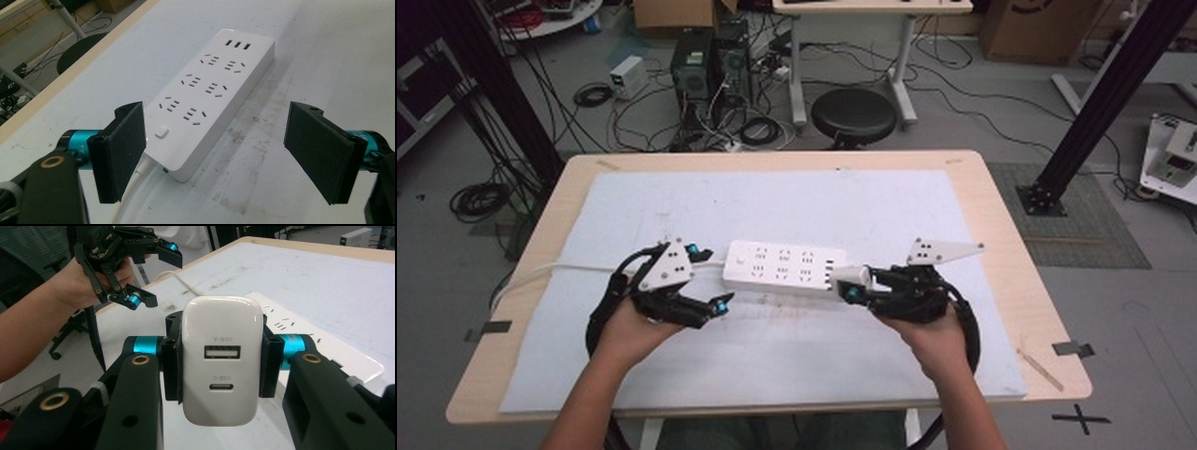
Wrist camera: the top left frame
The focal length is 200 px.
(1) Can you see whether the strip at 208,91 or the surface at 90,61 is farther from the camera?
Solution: Looks like the surface at 90,61.
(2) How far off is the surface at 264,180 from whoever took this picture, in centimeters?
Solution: Maybe 18.4 centimeters.
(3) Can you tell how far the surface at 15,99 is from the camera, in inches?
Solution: The depth is 70.6 inches.
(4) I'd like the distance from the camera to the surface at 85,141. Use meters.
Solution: Looks like 0.077 meters.
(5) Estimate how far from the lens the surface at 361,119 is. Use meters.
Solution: Roughly 0.201 meters from the viewpoint.
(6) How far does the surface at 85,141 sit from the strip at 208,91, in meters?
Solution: About 0.171 meters apart.
